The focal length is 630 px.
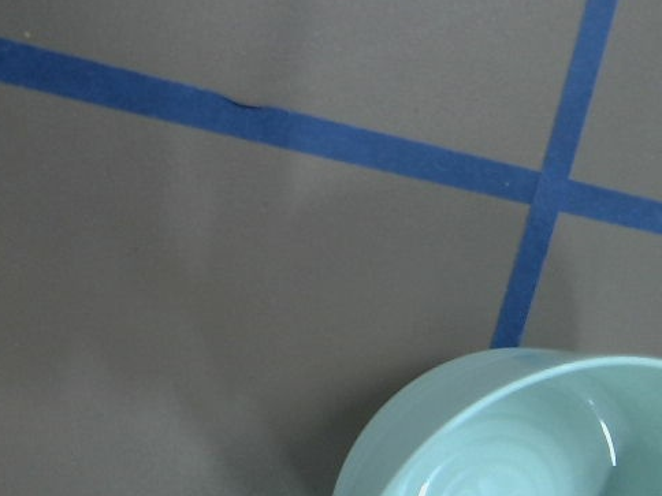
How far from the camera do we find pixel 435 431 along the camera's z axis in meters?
0.152

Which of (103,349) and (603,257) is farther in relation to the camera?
(603,257)

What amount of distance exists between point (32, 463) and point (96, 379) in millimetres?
29

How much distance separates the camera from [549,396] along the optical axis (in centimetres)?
19.3

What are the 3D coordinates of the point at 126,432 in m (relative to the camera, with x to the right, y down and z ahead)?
(-0.055, 0.050, 0.169)

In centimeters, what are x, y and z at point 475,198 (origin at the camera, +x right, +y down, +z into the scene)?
(4.1, -1.4, 18.3)

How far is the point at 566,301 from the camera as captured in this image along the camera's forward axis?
0.651ft

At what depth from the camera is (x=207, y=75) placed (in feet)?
0.511

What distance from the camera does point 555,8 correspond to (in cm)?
17.7

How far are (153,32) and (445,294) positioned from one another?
4.19 inches

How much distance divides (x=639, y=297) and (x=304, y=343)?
108 mm

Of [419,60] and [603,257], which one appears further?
[603,257]

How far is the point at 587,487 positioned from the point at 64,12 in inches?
7.86

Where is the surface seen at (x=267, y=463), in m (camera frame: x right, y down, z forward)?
(-0.018, 0.062, 0.182)

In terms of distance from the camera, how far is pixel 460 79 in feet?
0.571

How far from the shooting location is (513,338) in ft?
0.644

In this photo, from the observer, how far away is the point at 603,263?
0.199 meters

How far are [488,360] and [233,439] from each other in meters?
0.074

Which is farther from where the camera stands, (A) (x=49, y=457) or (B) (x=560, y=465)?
(B) (x=560, y=465)

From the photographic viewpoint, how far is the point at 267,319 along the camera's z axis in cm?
17.3

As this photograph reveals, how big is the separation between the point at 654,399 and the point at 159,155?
151mm
